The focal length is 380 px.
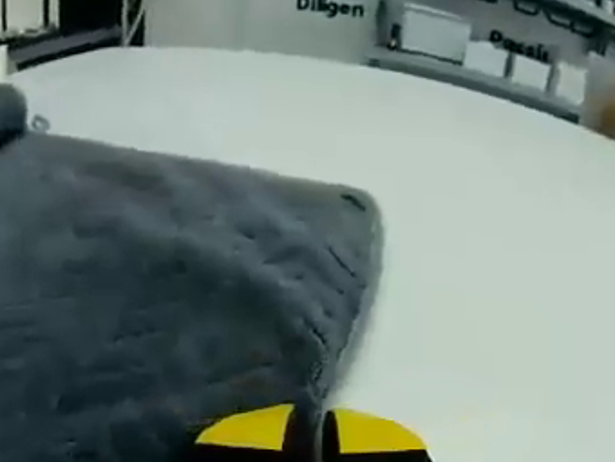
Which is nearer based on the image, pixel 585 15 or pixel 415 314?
pixel 415 314

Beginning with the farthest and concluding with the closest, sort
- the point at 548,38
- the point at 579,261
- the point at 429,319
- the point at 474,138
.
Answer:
1. the point at 548,38
2. the point at 474,138
3. the point at 579,261
4. the point at 429,319

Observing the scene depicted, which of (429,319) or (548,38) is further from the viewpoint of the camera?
(548,38)

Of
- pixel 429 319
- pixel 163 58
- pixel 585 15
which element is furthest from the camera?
pixel 585 15

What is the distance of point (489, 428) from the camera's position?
0.395ft

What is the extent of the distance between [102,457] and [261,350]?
0.233ft

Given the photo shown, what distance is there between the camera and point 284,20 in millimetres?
2368

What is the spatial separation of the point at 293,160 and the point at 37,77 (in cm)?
69.6

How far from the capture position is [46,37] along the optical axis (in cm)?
201.0

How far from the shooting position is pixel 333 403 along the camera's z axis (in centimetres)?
12.5

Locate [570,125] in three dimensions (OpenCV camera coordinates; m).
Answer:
(0.616, -0.246, 0.718)

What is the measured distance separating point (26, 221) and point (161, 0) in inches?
112.73

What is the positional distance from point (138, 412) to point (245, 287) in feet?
0.232

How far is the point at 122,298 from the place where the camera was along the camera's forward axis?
15.1 centimetres

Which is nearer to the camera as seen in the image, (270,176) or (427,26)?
(270,176)

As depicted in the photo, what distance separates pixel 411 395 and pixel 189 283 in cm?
10.4

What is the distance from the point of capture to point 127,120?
36.3cm

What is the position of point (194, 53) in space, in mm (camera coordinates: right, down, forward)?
(-270, -428, 824)

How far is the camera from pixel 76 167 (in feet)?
0.785

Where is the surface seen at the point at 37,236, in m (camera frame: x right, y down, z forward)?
(-0.153, 0.003, 0.178)

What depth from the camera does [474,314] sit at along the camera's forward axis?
0.571ft

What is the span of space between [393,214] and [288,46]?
2.558 m

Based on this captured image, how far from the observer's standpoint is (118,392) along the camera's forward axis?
0.375 ft
